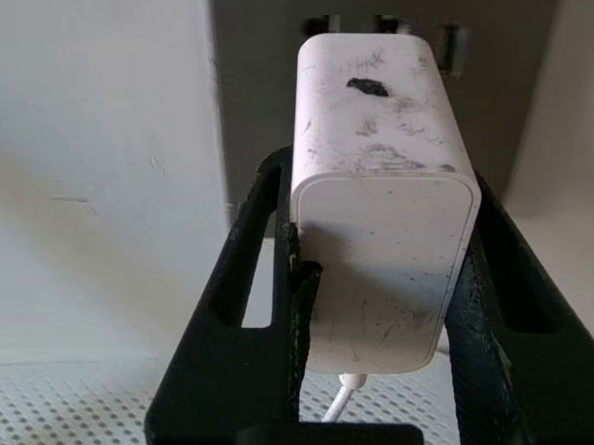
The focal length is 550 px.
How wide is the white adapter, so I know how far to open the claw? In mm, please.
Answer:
Around 30 mm.
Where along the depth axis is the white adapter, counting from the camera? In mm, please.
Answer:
Around 88 mm.
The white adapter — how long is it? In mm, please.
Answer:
Around 72 mm.
